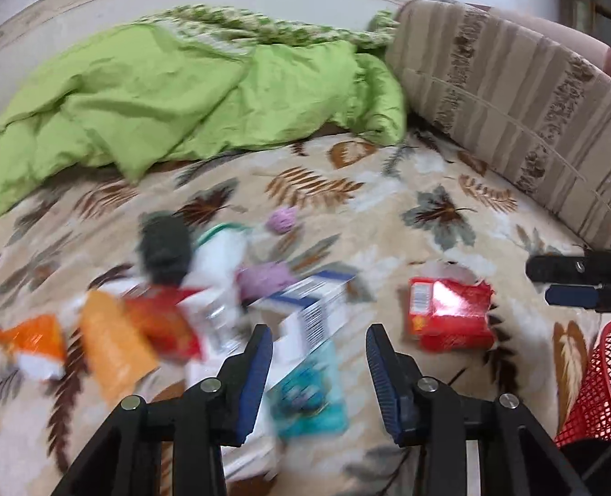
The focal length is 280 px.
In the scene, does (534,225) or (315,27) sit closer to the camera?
(534,225)

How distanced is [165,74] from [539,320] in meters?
0.69

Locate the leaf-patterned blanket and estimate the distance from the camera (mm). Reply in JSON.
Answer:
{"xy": [365, 194], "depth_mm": 410}

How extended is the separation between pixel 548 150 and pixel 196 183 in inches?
26.71

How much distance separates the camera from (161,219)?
0.743ft

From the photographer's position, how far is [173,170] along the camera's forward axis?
45.5 centimetres

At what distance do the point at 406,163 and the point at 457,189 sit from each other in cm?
11.7

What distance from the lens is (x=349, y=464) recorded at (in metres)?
0.14

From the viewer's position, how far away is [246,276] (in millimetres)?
236

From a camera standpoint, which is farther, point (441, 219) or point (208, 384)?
point (441, 219)

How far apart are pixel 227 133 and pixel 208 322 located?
0.45 m

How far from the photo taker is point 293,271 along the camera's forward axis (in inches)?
11.25

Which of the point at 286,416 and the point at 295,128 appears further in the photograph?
the point at 295,128

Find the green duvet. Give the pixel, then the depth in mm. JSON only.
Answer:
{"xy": [176, 94], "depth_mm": 423}

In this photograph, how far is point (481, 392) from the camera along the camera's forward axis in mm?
173

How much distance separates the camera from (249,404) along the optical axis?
79mm

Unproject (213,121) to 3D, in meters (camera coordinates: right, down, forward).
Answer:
(-0.188, -0.258, 0.505)

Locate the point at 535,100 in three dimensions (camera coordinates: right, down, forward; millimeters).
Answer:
(463, -313, 363)

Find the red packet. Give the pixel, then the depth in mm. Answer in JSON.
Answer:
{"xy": [450, 316], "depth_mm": 219}

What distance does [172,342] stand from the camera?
0.18 metres
